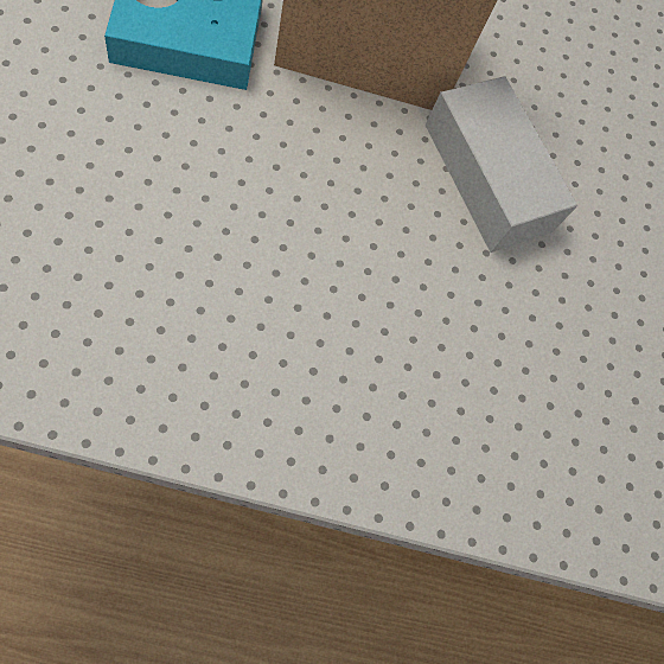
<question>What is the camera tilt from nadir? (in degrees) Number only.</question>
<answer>23</answer>
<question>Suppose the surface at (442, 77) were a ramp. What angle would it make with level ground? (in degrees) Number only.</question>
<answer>90</answer>
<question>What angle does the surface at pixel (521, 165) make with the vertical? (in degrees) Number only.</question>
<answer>90</answer>
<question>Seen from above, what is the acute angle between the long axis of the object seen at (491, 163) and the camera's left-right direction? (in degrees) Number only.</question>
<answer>67</answer>
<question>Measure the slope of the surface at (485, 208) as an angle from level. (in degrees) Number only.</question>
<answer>90</answer>
